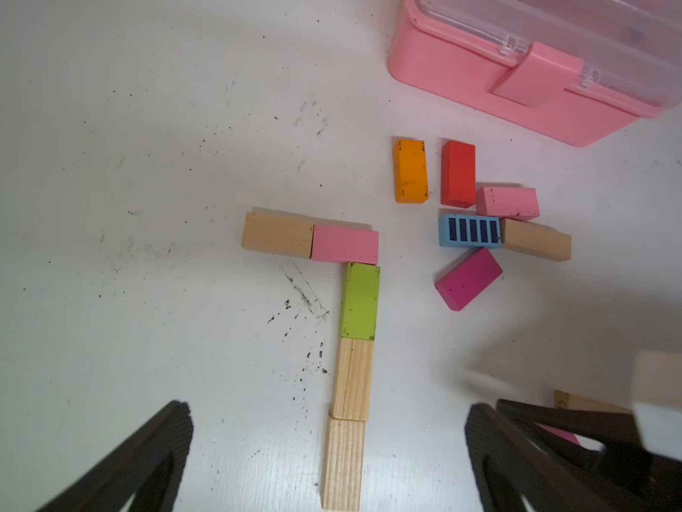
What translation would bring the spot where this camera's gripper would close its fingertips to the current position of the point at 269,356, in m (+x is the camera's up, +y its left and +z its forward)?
(-0.028, 0.057, 0.141)

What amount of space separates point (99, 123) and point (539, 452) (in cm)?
35.1

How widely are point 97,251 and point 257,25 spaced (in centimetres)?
25.5

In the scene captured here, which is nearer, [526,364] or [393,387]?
[393,387]

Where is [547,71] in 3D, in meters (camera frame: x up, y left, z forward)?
(0.147, -0.175, 0.248)

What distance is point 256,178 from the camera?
0.262 meters

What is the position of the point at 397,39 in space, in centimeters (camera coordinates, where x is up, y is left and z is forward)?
(19.6, -5.4, 27.6)

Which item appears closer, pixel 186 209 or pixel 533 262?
pixel 186 209

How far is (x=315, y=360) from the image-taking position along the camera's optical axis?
24.3cm

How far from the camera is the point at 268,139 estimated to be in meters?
0.270

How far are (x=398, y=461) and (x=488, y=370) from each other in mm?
111

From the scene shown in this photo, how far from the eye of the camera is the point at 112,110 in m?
0.248

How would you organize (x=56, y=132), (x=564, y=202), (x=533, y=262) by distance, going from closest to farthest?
(x=56, y=132) → (x=533, y=262) → (x=564, y=202)

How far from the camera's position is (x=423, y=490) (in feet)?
0.792

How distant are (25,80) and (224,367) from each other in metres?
0.294

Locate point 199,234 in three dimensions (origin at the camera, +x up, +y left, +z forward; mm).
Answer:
(17, 123, 243)

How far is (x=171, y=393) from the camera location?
0.219 m

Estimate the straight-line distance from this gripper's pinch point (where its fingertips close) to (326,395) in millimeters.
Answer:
156

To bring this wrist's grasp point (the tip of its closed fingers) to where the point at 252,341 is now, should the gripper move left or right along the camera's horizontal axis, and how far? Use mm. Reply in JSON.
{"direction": "left", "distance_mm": 71}

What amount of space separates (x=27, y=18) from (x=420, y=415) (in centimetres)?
48.7

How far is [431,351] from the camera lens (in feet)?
0.863

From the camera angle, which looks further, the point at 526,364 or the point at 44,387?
the point at 526,364

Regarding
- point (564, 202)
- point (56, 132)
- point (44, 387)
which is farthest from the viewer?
point (564, 202)

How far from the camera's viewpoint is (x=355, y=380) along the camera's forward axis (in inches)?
9.18

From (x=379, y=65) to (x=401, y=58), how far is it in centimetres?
3.3

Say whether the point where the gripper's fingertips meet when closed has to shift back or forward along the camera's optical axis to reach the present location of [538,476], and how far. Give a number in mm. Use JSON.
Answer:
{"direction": "back", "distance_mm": 29}

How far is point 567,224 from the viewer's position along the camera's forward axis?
0.316 metres
